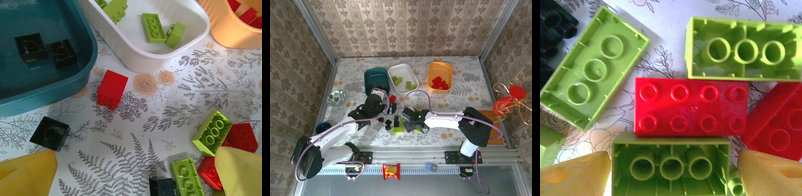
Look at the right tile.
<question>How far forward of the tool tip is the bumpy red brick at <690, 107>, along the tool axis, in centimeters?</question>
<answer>0.6 cm</answer>
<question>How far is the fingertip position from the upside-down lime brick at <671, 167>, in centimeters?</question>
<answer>0.5 cm</answer>
